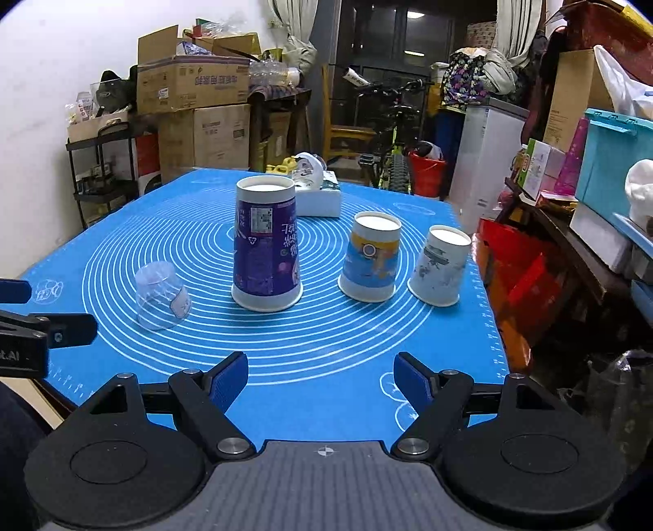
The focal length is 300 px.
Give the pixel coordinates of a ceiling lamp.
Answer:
(414, 14)

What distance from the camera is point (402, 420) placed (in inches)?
8.50

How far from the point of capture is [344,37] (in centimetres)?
206.1

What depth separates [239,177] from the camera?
2.295 ft

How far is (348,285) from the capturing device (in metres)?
0.339

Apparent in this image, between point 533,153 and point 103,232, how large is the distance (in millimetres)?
1325

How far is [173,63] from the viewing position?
0.777 m

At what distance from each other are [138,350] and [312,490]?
0.870 ft

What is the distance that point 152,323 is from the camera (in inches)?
10.78

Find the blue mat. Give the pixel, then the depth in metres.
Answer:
[326,326], 0.299 metres

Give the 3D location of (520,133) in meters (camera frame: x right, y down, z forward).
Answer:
(0.941, -0.747, 1.126)

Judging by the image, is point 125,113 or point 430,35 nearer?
point 125,113

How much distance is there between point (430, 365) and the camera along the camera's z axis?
26.5 cm

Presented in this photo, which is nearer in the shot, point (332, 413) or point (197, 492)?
point (197, 492)

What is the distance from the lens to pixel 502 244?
1.014 metres

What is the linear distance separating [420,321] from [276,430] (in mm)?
191

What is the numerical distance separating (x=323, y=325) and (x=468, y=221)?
1.482 meters

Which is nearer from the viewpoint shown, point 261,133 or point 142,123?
point 142,123

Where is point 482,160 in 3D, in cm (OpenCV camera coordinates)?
(78.4, -63.7, 129.8)
